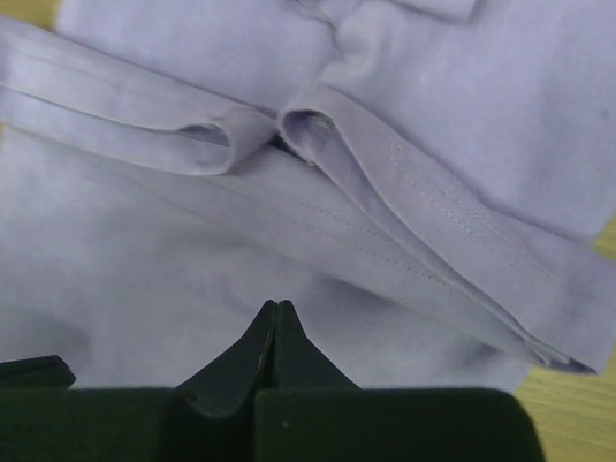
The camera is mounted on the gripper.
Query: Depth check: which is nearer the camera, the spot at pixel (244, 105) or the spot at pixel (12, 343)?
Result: The spot at pixel (244, 105).
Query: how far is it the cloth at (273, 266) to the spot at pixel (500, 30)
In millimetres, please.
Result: ~113 millimetres.
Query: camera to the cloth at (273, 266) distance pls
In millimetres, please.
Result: ~177 millimetres.
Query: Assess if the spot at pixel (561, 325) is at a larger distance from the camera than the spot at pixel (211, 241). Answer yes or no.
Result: No.
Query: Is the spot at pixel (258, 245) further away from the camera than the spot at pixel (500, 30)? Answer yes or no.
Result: Yes.
